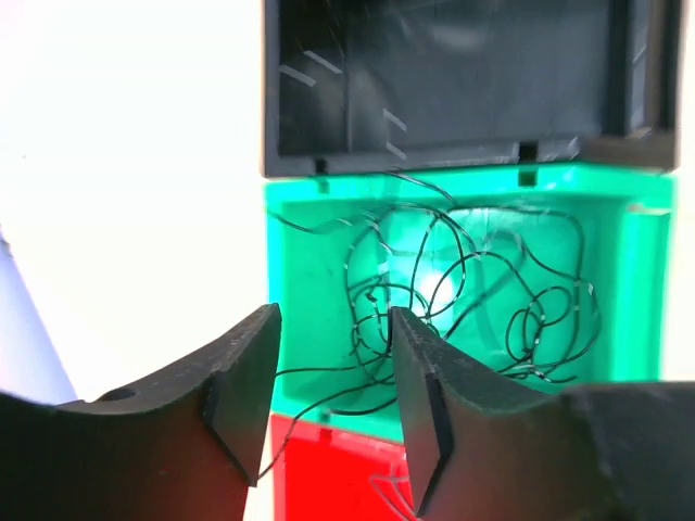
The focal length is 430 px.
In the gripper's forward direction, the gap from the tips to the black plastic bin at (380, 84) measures 170 mm.
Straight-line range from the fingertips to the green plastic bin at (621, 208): 128 mm.
